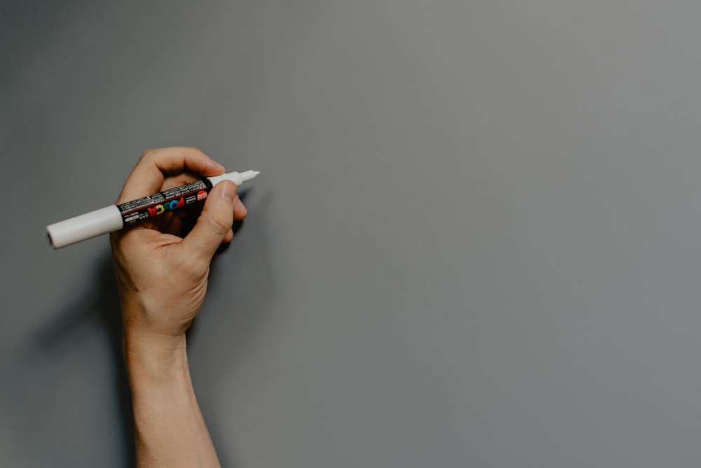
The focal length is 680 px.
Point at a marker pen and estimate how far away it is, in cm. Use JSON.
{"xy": [137, 210], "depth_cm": 44.6}
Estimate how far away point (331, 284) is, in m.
0.467
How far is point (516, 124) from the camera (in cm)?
42.6
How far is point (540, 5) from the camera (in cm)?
42.1
